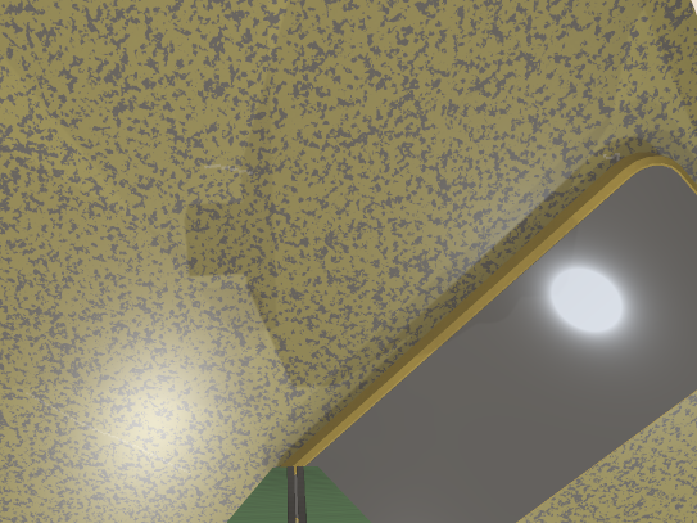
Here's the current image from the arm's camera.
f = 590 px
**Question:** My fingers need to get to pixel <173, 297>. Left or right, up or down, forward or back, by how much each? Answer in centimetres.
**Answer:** The move is 3.4 centimeters left, 4.4 centimeters up and 2.1 centimeters forward.

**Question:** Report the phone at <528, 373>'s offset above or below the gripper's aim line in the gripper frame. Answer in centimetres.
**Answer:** 2.3 centimeters up in the wrist view.

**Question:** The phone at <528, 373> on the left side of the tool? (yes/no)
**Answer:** No.

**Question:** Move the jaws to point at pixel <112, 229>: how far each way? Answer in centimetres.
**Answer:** Move the gripper 4.9 centimeters left and 6.5 centimeters up.

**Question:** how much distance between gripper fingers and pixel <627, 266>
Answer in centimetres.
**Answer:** 10.5 centimeters away.

